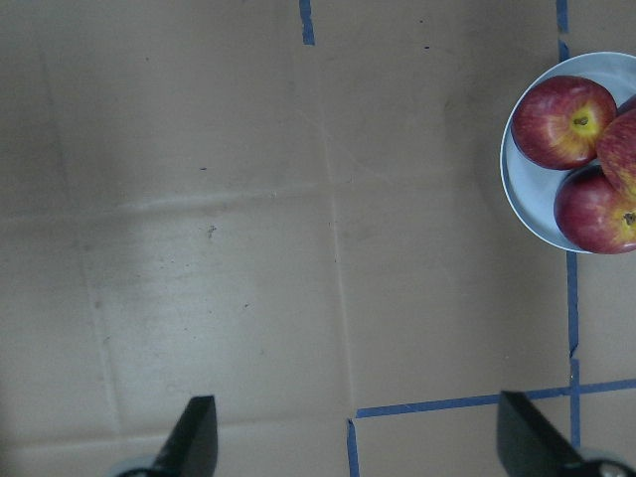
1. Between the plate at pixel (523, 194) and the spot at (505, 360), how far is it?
Approximately 17.1 cm.
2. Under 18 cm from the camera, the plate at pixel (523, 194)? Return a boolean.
false
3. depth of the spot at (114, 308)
Looks like 46.4 cm.
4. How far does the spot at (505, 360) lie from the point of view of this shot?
Looks like 47.3 cm.
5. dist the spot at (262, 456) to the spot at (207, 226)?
Looks like 25.2 cm.
